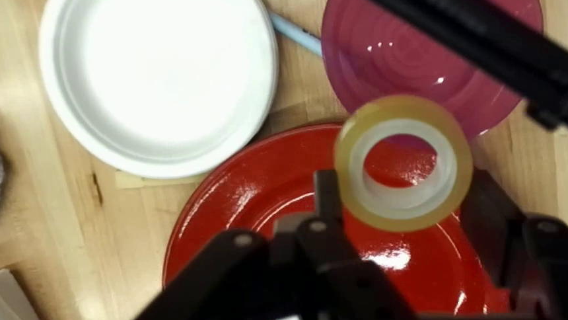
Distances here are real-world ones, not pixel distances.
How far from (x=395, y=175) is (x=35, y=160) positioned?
26.7cm

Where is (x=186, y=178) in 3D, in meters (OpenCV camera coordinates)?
(-0.070, 0.013, 0.355)

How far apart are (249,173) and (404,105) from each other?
17.7 cm

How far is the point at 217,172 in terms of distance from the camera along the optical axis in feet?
1.074

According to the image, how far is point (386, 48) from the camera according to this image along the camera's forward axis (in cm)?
30.2

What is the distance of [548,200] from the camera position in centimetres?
32.0

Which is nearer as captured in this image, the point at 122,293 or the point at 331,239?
the point at 331,239

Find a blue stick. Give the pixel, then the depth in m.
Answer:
(296,36), 0.315 m

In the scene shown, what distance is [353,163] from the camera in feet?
0.571

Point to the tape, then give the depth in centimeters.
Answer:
[405,206], 17.8 centimeters

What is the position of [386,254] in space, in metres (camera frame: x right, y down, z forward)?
(0.074, 0.068, 0.346)

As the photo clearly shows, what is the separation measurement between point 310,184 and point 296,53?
3.53 inches

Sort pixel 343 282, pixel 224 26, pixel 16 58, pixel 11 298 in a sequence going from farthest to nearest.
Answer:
1. pixel 11 298
2. pixel 16 58
3. pixel 224 26
4. pixel 343 282

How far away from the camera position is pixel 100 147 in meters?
0.336

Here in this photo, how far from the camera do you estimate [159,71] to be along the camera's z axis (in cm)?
33.2

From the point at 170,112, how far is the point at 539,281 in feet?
0.917

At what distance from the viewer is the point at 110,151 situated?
336 mm

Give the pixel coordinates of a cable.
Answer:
(454, 14)

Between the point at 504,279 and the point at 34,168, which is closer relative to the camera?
the point at 504,279

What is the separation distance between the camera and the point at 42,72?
0.332 m
